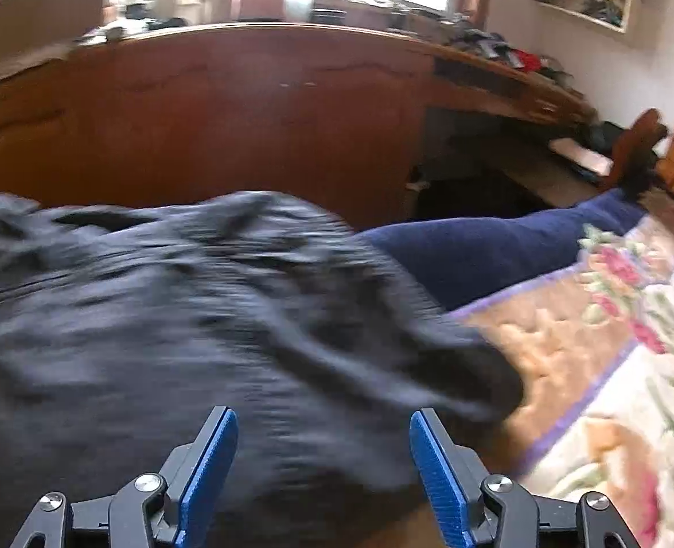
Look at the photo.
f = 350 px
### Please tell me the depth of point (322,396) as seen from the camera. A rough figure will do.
0.16 m

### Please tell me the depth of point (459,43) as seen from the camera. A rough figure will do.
0.94 m

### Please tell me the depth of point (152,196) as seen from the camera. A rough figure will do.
0.73 m

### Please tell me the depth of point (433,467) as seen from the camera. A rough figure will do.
0.08 m

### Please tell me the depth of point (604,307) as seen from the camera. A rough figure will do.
0.28 m

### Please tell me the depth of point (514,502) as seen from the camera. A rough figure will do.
0.06 m

